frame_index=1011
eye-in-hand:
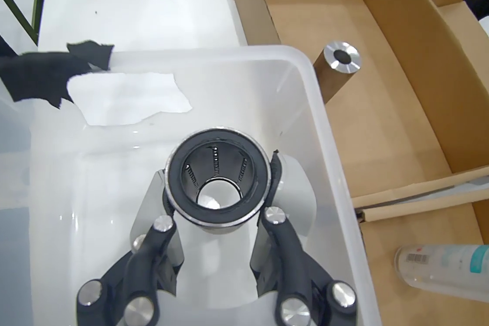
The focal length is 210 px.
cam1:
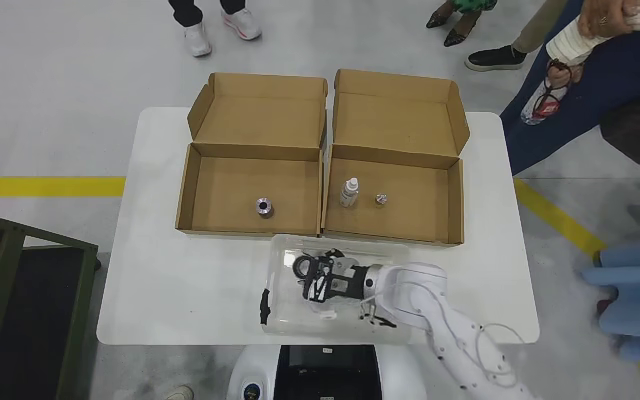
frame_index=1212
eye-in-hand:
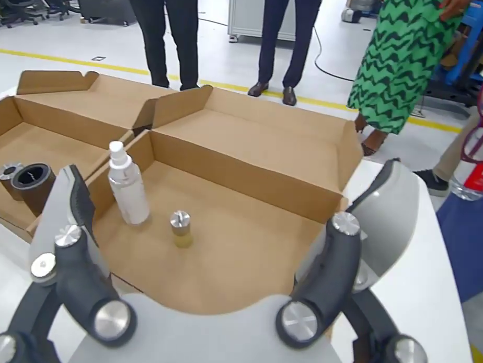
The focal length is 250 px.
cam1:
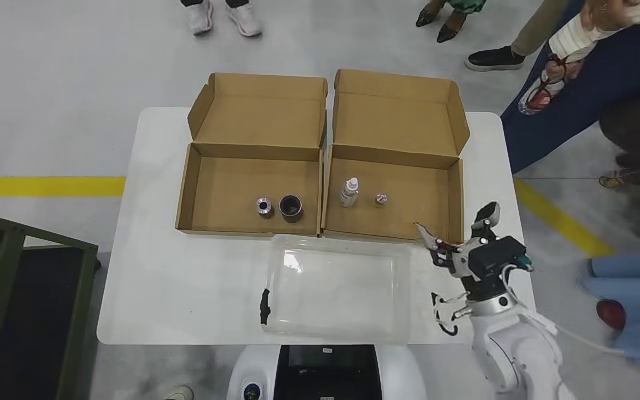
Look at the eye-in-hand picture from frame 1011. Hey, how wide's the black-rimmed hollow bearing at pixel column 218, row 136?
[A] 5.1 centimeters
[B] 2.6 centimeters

A

